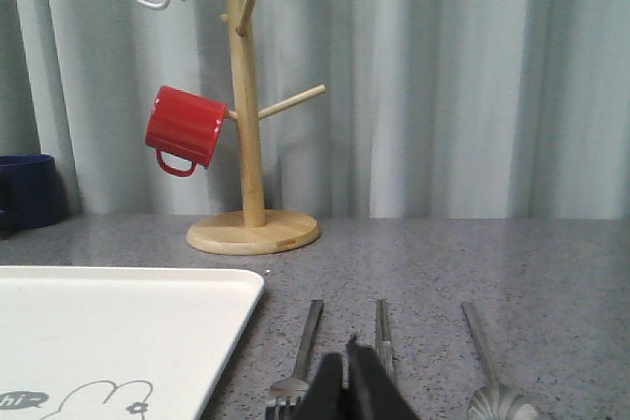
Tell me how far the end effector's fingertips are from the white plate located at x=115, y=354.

approximately 29 centimetres

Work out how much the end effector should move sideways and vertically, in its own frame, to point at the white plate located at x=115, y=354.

left by 15 centimetres, then down by 12 centimetres

